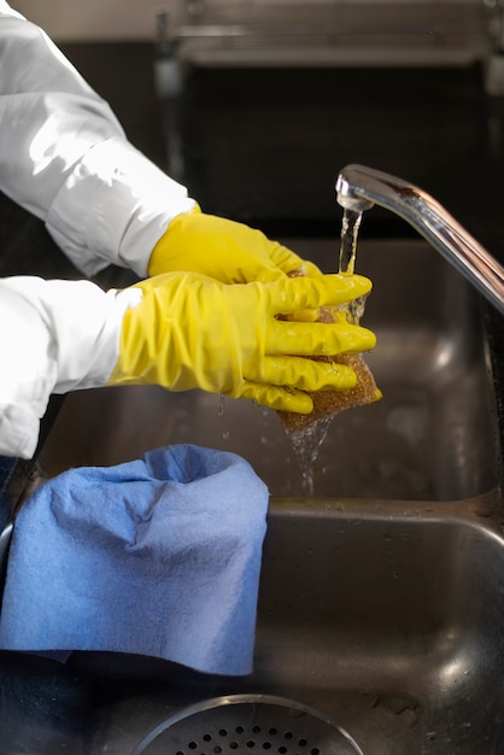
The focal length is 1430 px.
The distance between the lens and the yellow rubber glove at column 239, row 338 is 112 cm.
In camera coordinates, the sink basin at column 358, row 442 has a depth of 142 cm.
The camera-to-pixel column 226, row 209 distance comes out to 150 cm.
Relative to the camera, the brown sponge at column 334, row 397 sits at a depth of 118 cm.
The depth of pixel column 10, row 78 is 127 cm.
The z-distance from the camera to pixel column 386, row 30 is 167 cm.
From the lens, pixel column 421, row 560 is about 118 cm away.
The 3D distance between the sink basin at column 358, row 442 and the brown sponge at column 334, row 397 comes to 24 cm.
